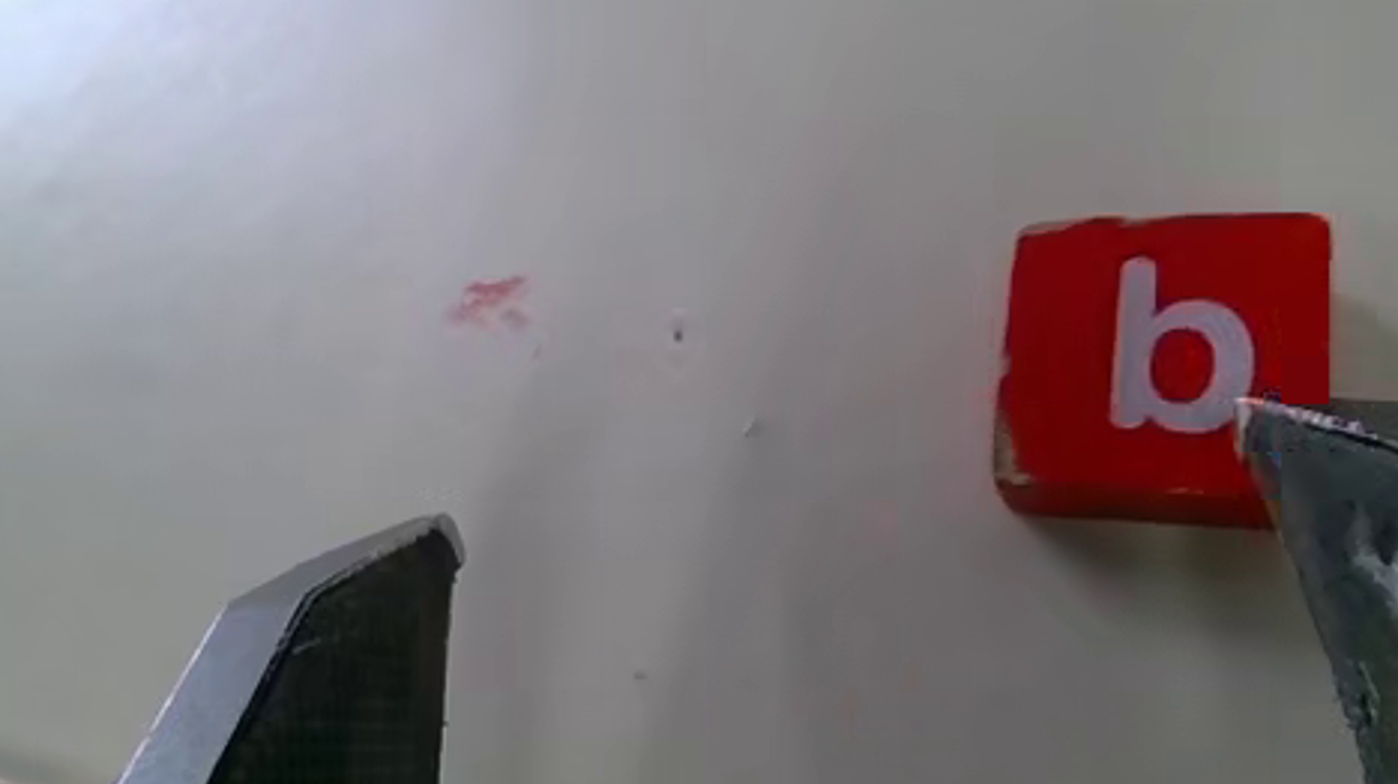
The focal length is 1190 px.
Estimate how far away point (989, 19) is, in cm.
15.3
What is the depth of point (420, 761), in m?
0.09
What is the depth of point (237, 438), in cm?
16.6
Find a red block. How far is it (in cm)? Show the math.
Location: (1142, 324)
Opposite edges: (1006, 364), (1326, 370)
Size in pixels = sqrt((1326 - 1006)**2 + (370 - 364)**2) = 320 px
Real size ~ 2.9 cm
Depth = focal length * real size / size in pixels = 1190 * 2.9 / 320 = 10.8 cm
